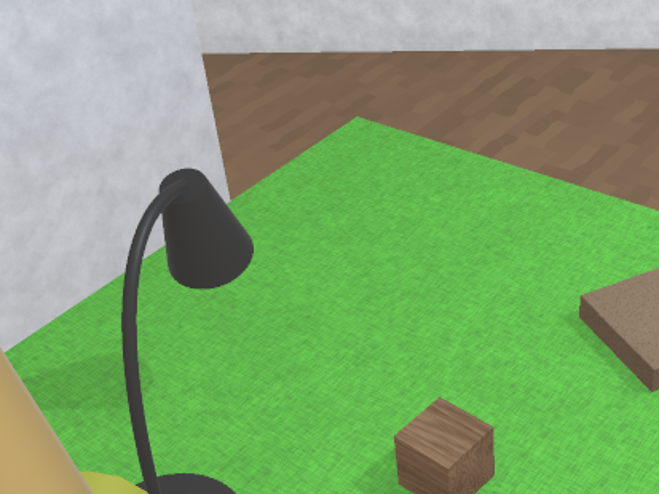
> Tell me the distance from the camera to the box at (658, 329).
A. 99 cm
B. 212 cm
A. 99 cm
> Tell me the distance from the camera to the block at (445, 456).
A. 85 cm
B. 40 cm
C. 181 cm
A. 85 cm
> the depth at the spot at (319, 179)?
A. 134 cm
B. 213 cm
A. 134 cm
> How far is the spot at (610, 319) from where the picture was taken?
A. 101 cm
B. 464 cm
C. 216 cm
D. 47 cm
A. 101 cm
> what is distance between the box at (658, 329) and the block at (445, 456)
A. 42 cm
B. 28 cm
B. 28 cm
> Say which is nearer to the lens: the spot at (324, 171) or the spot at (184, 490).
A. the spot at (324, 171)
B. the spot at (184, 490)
B. the spot at (184, 490)
